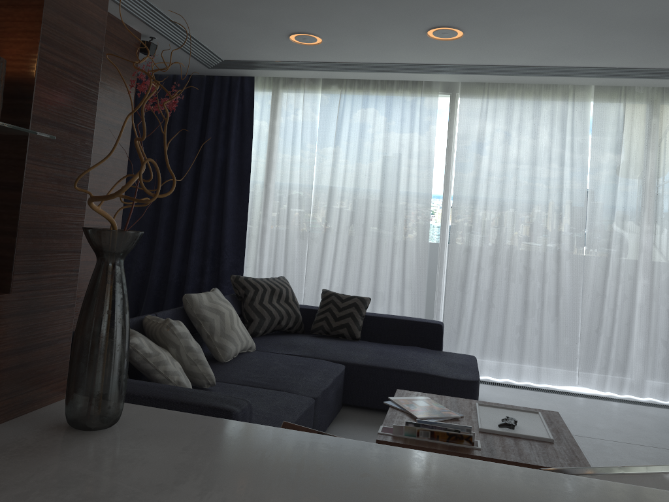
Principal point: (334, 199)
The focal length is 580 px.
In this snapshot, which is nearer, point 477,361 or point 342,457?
point 342,457

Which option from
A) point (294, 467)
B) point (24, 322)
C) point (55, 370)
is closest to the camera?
point (294, 467)

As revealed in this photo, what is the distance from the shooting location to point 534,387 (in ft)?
15.6

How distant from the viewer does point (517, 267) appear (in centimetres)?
498

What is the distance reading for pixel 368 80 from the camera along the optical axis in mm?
5374

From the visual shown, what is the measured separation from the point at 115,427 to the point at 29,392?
0.58 feet

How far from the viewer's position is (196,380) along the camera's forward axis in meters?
2.79

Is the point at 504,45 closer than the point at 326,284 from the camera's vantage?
Yes

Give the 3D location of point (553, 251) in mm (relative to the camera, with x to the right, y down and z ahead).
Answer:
(1860, 445, 4898)

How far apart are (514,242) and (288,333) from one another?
81.7 inches

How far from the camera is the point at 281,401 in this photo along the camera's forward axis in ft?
9.02

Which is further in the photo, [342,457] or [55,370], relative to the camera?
[55,370]

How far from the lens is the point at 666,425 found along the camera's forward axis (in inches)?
156

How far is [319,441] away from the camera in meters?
1.01

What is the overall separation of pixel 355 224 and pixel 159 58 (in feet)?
7.57

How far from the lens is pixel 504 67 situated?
4586 mm

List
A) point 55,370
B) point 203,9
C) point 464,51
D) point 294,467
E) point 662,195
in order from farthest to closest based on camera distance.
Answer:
point 662,195
point 464,51
point 203,9
point 55,370
point 294,467

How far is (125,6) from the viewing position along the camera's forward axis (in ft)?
13.0

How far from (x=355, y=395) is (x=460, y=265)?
70.6 inches

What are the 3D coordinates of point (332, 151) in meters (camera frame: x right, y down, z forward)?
(-0.02, -0.45, 5.45)

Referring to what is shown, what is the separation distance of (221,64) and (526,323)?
3482 mm

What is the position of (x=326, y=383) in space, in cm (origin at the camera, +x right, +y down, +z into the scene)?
(-5, 102, 320)

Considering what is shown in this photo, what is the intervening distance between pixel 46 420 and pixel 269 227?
14.7ft
